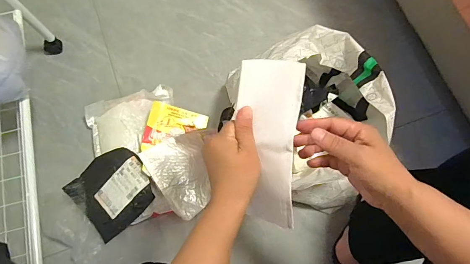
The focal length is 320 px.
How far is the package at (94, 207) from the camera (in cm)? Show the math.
Opposite edges: (75, 203), (137, 154)
Actual size ≈ 17.7 cm
Size in the image = sqrt((137 - 75)^2 + (203 - 154)^2) = 79 px
Distance = focal length * actual size / size in the image = 320 * 17.7 / 79 = 71.7 cm
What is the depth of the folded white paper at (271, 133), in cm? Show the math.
Opposite edges: (272, 60), (260, 217)
Actual size ≈ 19.0 cm
Size in the image = sqrt((272 - 260)^2 + (217 - 60)^2) = 157 px
Distance = focal length * actual size / size in the image = 320 * 19.0 / 157 = 38.7 cm
